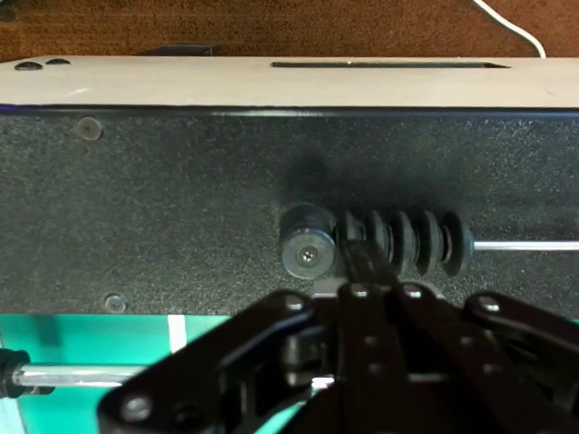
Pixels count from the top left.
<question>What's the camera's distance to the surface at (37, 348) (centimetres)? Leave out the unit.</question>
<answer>40.7</answer>
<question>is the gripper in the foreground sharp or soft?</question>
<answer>Slightly soft</answer>
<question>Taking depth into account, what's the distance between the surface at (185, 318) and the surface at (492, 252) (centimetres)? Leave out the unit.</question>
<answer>25.6</answer>
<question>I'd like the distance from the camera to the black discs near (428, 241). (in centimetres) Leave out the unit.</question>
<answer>21.8</answer>
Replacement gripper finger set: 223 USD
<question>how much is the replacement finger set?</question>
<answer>223 USD</answer>
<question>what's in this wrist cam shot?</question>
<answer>A black gripper reaches toward a speckled dark panel with a round black knob, ribbed black rings and a metal rod, with a green surface below and brown carpet above.</answer>
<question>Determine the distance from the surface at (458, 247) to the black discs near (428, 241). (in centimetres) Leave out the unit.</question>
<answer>1.5</answer>
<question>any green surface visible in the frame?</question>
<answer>Yes, there's a green surface along the bottom.</answer>
